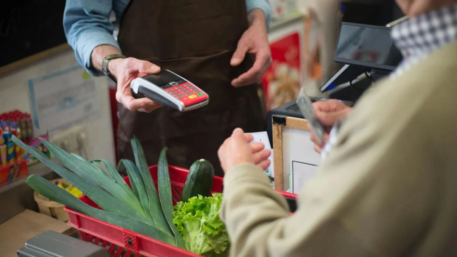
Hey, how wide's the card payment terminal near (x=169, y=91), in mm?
68 millimetres.
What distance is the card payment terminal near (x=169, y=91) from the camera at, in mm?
1403 millimetres.
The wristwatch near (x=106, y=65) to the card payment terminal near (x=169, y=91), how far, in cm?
30.7 centimetres.
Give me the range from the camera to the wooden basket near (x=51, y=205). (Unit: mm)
1745 millimetres.
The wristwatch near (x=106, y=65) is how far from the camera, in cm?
164.7 centimetres.
